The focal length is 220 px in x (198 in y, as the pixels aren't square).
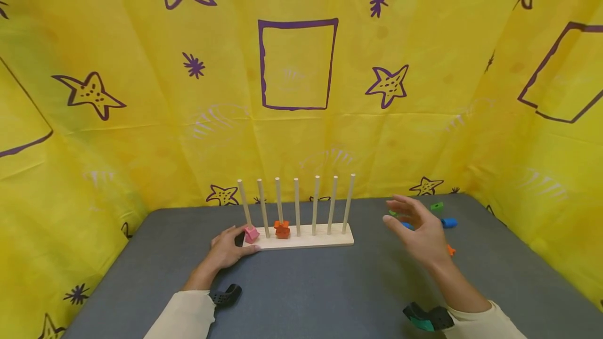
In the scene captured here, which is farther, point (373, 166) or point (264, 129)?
point (373, 166)

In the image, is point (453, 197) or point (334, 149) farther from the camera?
point (453, 197)

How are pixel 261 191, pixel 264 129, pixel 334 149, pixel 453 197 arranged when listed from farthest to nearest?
pixel 453 197 > pixel 334 149 > pixel 264 129 > pixel 261 191

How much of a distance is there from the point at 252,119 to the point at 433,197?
63.2 cm

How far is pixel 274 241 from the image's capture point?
55.0 centimetres

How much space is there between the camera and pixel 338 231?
576mm

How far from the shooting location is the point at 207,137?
0.530 metres

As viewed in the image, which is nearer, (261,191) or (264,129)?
(261,191)

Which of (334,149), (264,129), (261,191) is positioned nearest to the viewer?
(261,191)

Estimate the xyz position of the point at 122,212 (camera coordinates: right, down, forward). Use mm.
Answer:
(-500, 135, 601)

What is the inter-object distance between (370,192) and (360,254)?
21.9 cm

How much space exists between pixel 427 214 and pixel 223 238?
41.9cm

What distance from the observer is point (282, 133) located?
530 mm

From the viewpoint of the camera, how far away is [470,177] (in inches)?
27.22

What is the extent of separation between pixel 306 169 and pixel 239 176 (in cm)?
19.1

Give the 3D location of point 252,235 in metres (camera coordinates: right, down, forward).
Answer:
(-0.126, 0.181, 0.531)

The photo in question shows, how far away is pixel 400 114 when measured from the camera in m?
0.541

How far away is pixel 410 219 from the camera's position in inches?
16.78

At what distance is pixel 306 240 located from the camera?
55.3 cm

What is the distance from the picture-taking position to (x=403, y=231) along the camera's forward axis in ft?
1.157

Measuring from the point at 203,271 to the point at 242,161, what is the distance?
0.968 ft

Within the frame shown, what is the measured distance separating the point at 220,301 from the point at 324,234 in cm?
27.8

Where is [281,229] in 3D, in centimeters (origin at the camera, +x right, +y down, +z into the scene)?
(-5.6, 16.5, 53.1)
